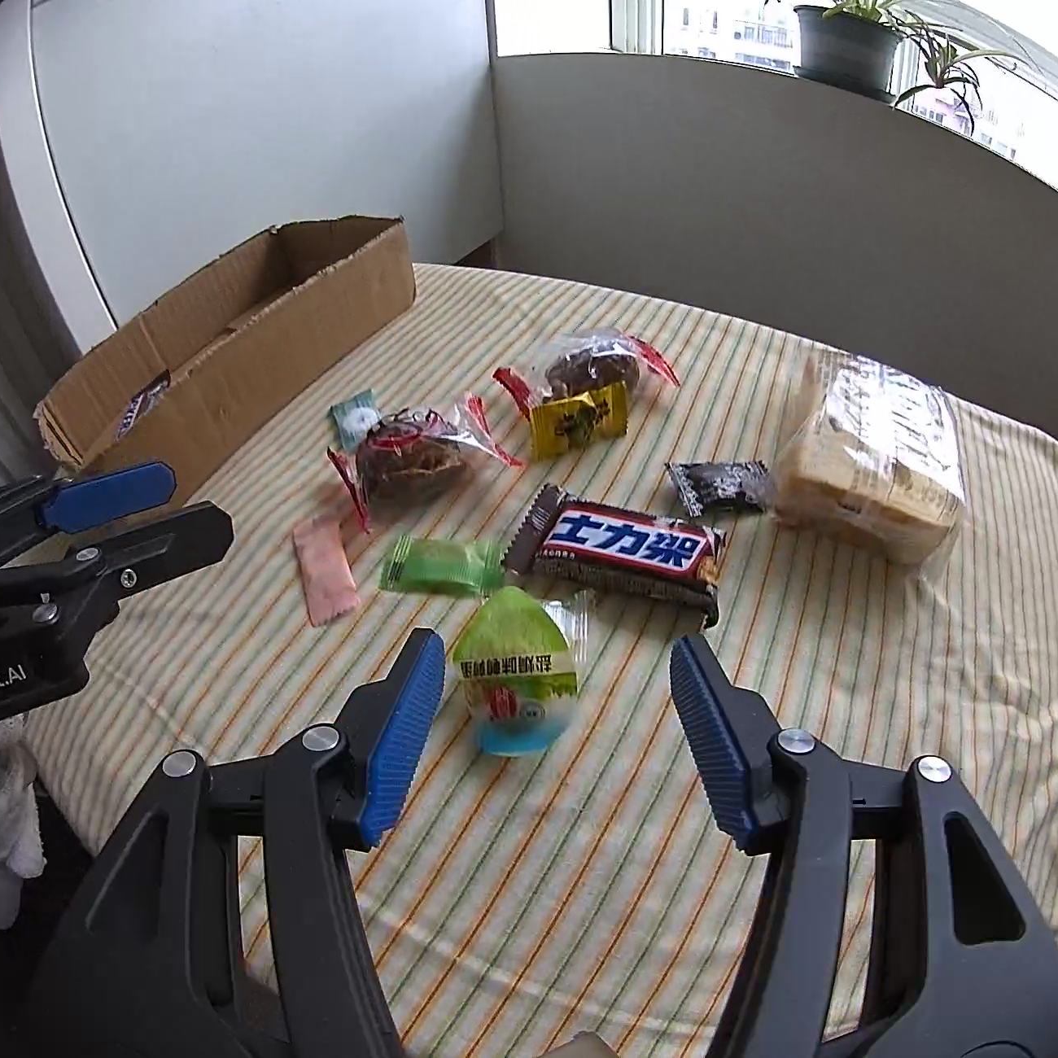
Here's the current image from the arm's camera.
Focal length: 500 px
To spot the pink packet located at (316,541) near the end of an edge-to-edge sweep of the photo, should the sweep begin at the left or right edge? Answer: right
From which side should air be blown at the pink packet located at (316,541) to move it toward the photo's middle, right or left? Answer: left
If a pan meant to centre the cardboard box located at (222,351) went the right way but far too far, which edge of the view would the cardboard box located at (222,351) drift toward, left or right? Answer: right
